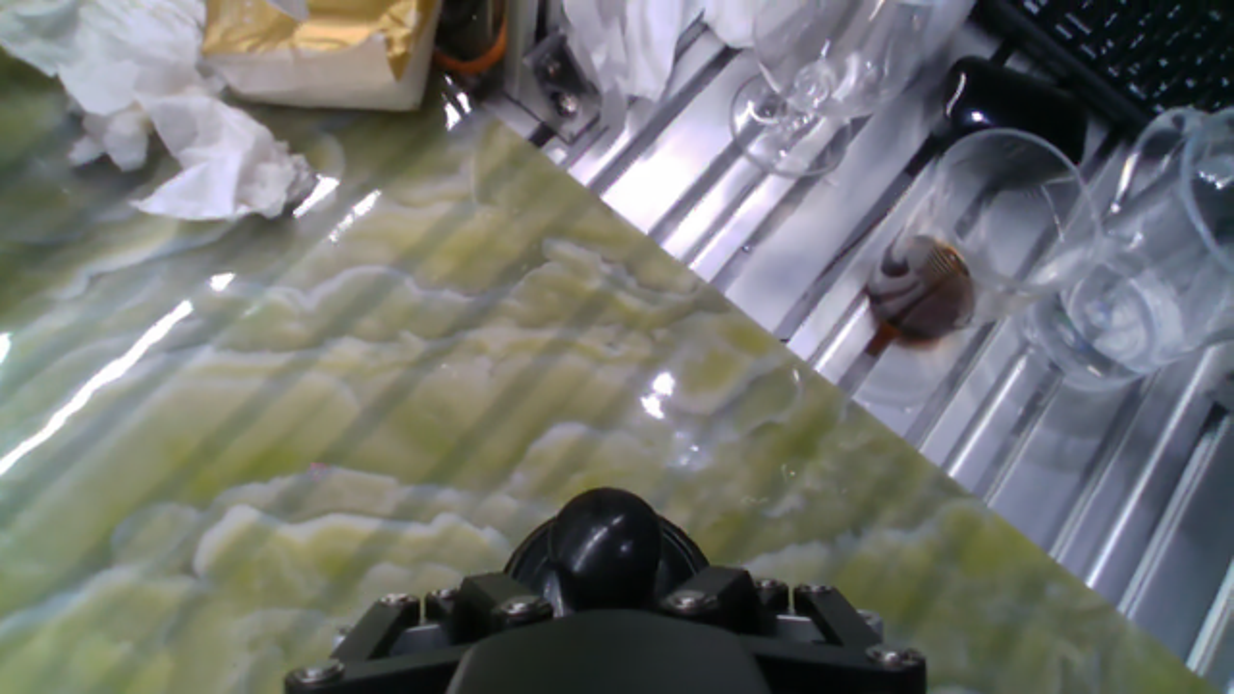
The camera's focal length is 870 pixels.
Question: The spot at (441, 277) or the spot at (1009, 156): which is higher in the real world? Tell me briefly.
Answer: Of the spot at (441, 277) and the spot at (1009, 156), the spot at (1009, 156) is higher.

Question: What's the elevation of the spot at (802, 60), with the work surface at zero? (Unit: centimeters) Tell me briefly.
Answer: Measured up from the work surface, the spot at (802, 60) is at 6.2 centimetres.

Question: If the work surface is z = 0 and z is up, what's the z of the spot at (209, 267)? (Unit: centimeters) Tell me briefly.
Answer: Relative to the work surface, the height of the spot at (209, 267) is 0.0 centimetres.

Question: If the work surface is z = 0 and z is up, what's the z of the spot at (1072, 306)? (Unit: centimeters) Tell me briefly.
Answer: The spot at (1072, 306) is 2.8 centimetres above the work surface.

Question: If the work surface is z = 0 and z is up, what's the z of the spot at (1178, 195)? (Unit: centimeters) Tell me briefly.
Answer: Measured up from the work surface, the spot at (1178, 195) is at 11.9 centimetres.

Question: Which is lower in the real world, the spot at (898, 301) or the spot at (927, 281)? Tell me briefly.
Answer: Of the spot at (898, 301) and the spot at (927, 281), the spot at (898, 301) is lower.

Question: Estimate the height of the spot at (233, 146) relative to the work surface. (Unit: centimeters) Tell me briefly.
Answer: Relative to the work surface, the height of the spot at (233, 146) is 2.2 centimetres.

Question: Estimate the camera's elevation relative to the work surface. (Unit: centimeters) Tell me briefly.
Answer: The camera is 38.0 centimetres above the work surface.

